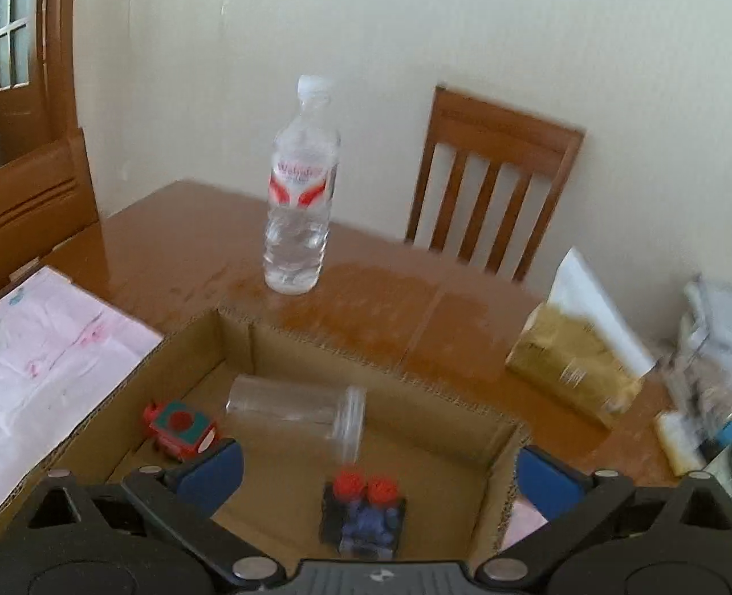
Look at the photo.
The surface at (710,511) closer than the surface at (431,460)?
Yes

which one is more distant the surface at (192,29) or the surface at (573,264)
surface at (192,29)

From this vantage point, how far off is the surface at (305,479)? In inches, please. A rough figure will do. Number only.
11

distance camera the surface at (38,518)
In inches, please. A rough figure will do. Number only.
2

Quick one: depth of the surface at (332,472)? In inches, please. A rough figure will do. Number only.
11

